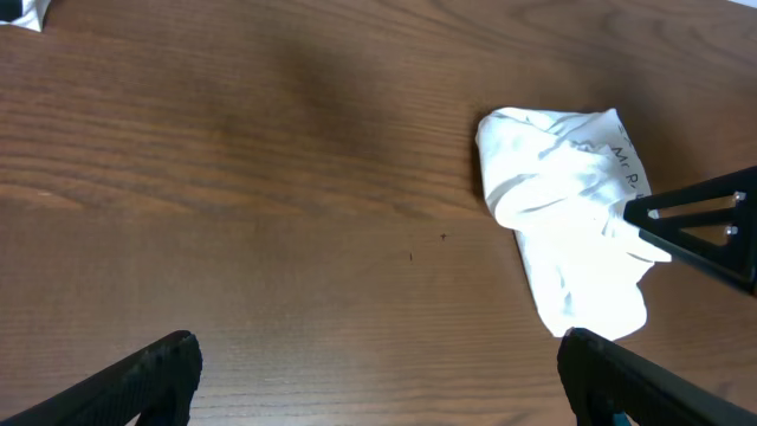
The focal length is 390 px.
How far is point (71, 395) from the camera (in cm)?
6.1
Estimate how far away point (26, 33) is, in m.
0.29
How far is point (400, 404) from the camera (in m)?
0.32
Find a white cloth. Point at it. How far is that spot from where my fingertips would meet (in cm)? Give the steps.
Where the fingertips would meet: at (377, 350), depth ~ 9.5 cm
White cloth: at (561, 165), depth ~ 33.8 cm
Ahead = object depth - fingertip depth = 33.8 - 9.5 = 24.3 cm
Right of the fingertips ~ 15.9 cm
Down from the fingertips ~ -7.7 cm
Straight-line distance = sqrt(ahead**2 + right**2 + down**2) = sqrt(24.3**2 + 15.9**2 + (-7.7)**2) = 30.0 cm
